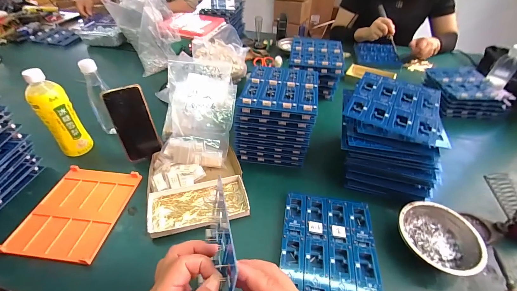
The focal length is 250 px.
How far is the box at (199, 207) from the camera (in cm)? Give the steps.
Endpoints: (147, 217), (247, 195)
Actual size ≈ 20.8 cm
Apparent size = √((247 − 147)² + (217 − 195)²) = 102 px
Depth = focal length × actual size ÷ apparent size = 250 × 20.8 ÷ 102 = 51.0 cm
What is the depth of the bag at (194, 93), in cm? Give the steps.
Endpoints: (198, 59), (198, 137)
Actual size ≈ 20.6 cm
Apparent size = 137 − 59 = 78 px
Depth = focal length × actual size ÷ apparent size = 250 × 20.6 ÷ 78 = 66.0 cm
